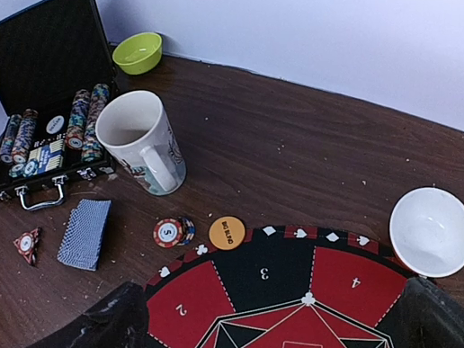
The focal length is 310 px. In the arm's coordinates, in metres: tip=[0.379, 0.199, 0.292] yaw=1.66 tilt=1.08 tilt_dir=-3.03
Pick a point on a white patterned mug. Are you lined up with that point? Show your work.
White patterned mug: at (144, 149)
Going straight down, the gripper lands at: (284, 332)
Error right in the picture: about -0.151 m
Error up in the picture: about 0.182 m
Picture right, in the arm's axes = (cos(yaw), sin(yaw)) = (cos(1.66), sin(1.66)) = (-0.089, 0.996)
Picture up, in the arm's axes = (-sin(yaw), cos(yaw)) = (-0.996, -0.089)
Move = error right * picture right + error up * picture up = -0.151 * (-0.089, 0.996) + 0.182 * (-0.996, -0.089) = (-0.168, -0.167) m
New position = tip + move = (0.379, 0.199) + (-0.168, -0.167) = (0.211, 0.032) m
Length of the move = sqrt((-0.168)^2 + (-0.167)^2) = 0.237 m
Lined up (within 0.02 m)? 0.237 >= 0.02, so no
